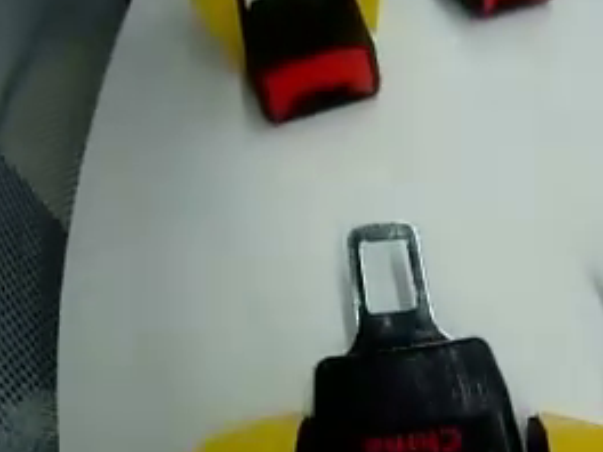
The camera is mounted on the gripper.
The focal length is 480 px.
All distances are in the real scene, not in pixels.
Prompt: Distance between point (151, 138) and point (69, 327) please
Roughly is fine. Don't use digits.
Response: nine centimetres

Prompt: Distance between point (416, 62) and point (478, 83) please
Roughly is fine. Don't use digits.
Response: three centimetres

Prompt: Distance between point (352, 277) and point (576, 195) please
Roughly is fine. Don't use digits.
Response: nine centimetres

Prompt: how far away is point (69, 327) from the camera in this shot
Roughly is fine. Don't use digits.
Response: seventeen centimetres

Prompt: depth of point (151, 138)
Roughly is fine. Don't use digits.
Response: twenty-two centimetres

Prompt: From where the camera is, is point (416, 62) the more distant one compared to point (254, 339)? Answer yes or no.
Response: yes

